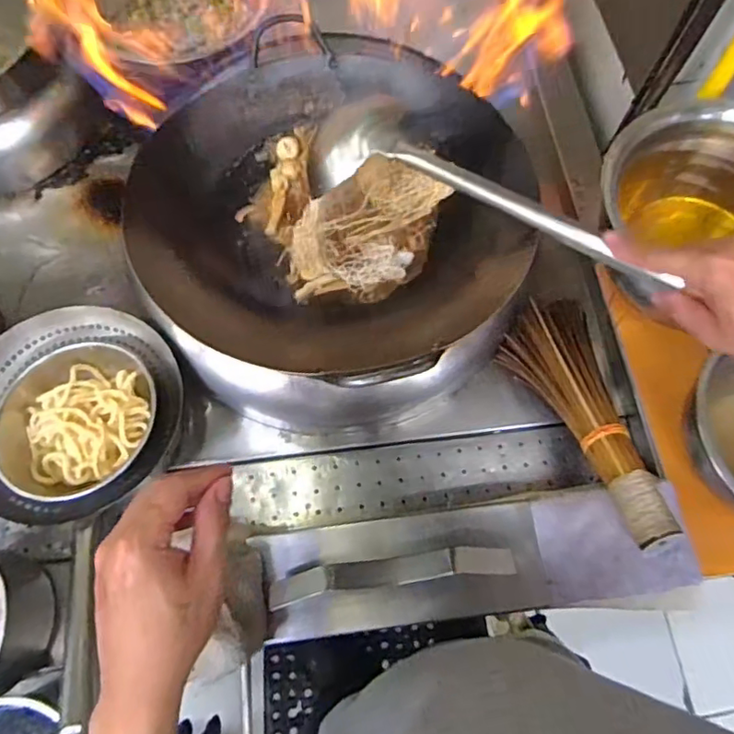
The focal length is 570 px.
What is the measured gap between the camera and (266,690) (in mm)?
1297

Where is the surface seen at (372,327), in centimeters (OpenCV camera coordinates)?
(0.6, -4.4, 59.8)

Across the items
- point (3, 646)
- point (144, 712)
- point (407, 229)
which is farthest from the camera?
point (407, 229)

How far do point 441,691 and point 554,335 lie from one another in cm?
39.9

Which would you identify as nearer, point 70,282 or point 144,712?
point 144,712

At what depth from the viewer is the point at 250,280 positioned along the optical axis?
64.4 cm

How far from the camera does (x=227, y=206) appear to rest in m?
0.678

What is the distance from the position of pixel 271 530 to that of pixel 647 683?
106.0cm

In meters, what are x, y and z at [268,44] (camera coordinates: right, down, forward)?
(-0.123, -0.405, 0.677)

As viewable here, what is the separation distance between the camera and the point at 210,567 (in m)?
0.370

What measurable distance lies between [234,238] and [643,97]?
0.591m

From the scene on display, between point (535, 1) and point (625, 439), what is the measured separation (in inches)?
19.99

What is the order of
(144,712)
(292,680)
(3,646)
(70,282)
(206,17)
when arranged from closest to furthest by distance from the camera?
(144,712), (3,646), (70,282), (206,17), (292,680)

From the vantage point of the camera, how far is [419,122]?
26.30 inches

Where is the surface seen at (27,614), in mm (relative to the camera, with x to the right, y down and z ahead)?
(-315, 226, 563)

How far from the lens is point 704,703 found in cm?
126.5

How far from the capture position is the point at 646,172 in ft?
2.072

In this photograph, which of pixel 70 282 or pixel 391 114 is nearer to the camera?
pixel 391 114

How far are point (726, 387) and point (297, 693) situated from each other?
1096 mm

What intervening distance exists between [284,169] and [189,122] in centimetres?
12.5

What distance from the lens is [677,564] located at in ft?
1.907

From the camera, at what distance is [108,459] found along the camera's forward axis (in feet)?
2.077

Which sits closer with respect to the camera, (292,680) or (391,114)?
(391,114)
